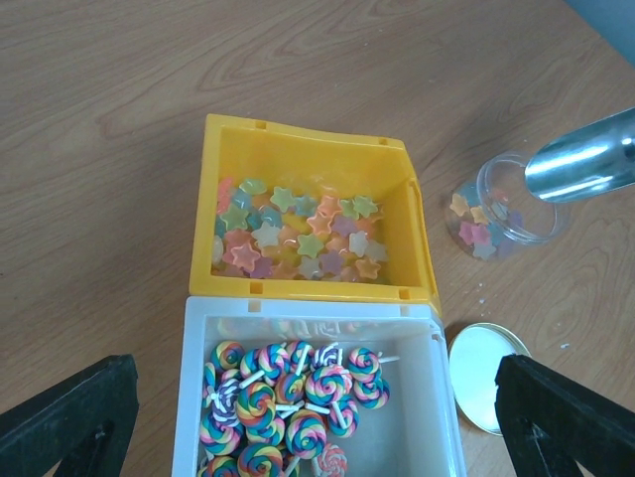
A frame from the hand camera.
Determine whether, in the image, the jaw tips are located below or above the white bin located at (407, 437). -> Above
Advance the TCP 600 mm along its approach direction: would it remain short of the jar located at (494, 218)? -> No
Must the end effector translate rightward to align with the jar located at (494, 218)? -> Yes
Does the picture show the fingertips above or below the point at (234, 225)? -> Below
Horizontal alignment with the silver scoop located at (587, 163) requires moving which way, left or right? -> Right
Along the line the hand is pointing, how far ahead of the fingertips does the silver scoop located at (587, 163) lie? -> 22.3 cm
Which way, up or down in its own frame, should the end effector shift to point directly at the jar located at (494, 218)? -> Down
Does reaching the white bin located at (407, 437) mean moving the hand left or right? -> Right
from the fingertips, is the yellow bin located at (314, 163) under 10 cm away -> No
